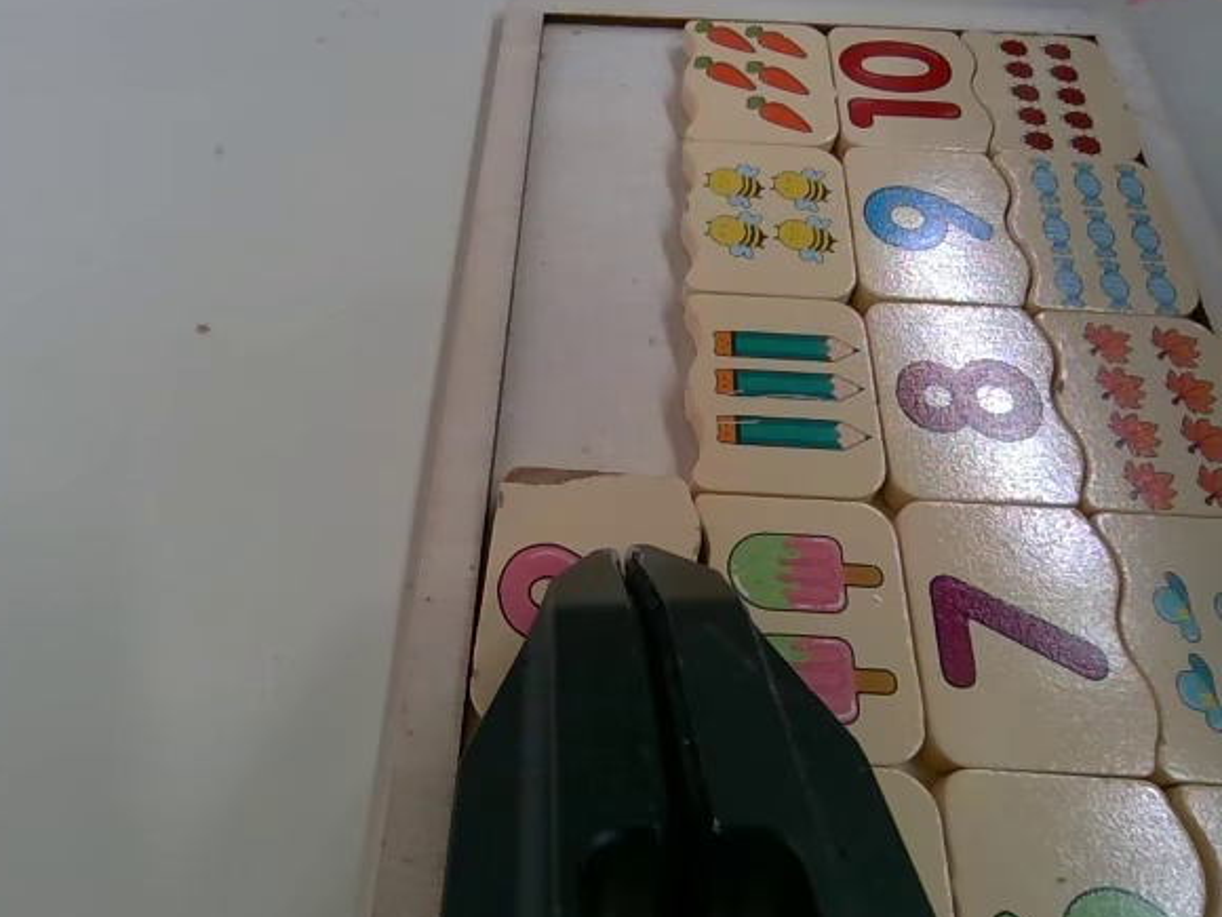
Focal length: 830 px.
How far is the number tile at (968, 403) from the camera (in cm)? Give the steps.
Physical span: about 2.5 cm
Endpoints: (880, 405), (1051, 403)
Apparent span = sqrt((1051 - 880)^2 + (405 - 403)^2) = 171 px
Depth = focal length * physical span / apparent span = 830 * 2.5 / 171 = 12.1 cm
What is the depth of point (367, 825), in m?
0.096
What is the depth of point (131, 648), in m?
0.107
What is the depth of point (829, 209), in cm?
13.9
